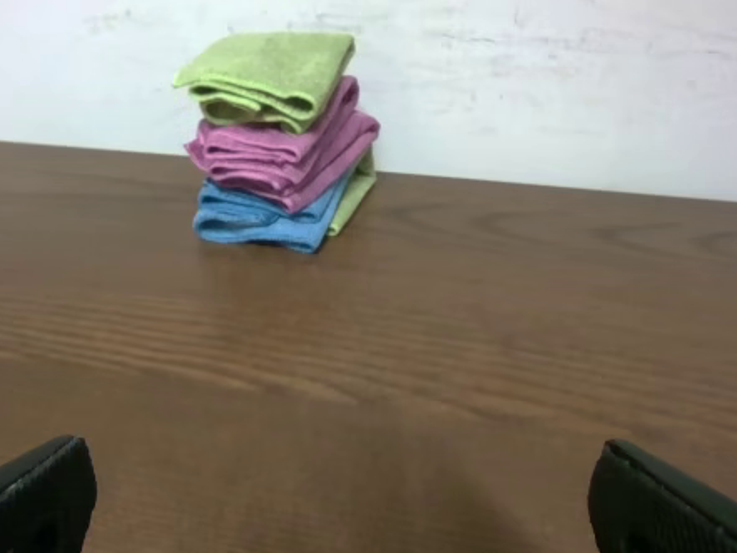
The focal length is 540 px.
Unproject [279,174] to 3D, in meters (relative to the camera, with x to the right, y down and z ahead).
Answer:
(-0.071, -0.081, 0.429)

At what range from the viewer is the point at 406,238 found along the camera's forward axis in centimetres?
49.6

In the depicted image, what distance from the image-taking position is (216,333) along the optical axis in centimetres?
37.1

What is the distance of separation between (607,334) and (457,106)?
323 mm

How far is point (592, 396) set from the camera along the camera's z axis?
1.129 ft

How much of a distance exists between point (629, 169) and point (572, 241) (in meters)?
0.17

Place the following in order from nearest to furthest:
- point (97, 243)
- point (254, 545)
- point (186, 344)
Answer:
point (254, 545) → point (186, 344) → point (97, 243)

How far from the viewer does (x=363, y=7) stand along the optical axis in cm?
56.9

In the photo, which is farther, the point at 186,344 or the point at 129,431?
the point at 186,344

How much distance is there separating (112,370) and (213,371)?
64mm

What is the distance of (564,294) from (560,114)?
10.14 inches

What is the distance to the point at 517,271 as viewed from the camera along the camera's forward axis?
0.46 m

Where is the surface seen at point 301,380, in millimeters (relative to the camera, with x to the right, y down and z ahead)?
(-42, 65, 340)

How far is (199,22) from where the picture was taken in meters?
0.58

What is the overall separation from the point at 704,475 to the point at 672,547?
273 millimetres

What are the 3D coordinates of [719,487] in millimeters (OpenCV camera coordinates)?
(185, 111, 295)

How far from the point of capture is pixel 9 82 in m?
0.65

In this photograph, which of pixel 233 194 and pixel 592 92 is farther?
pixel 592 92

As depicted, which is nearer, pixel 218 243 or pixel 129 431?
pixel 129 431

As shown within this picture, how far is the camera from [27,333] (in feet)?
1.18

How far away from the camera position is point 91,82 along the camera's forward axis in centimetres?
63.1

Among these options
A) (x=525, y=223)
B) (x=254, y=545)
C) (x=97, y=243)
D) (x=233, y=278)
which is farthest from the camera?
(x=525, y=223)

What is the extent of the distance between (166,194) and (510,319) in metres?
0.36
